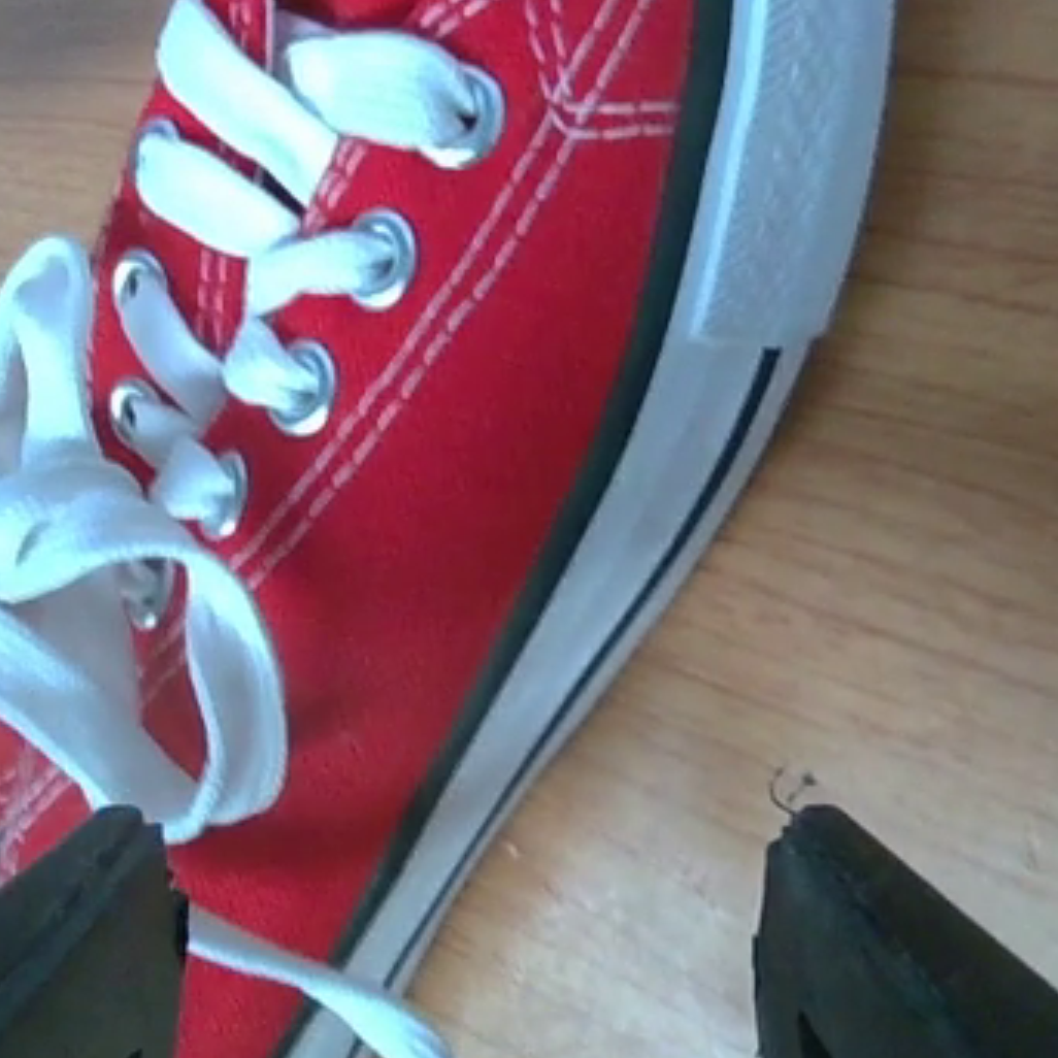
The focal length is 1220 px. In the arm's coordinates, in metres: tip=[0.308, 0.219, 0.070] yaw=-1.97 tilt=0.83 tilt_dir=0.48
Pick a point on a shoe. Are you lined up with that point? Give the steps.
Shoe: at (400, 394)
Going straight down, the gripper lands at: (802, 751)
Offset right in the image ≈ -0.021 m
Offset up in the image ≈ 0.039 m
Image right, in the arm's axes = (cos(yaw), sin(yaw)) = (cos(-1.97), sin(-1.97)) = (-0.389, -0.921)
Image up, in the arm's axes = (-sin(yaw), cos(yaw)) = (0.921, -0.389)
Move = offset right × image right + offset up × image up = -0.021 × (-0.389, -0.921) + 0.039 × (0.921, -0.389) = (0.044, 0.004) m
New position = tip + move = (0.308, 0.219) + (0.044, 0.004) = (0.352, 0.223) m
Length of the move = √(0.044² + 0.004²) = 0.044 m
Lined up (within 0.02 m)? 0.044 ≥ 0.02, so no
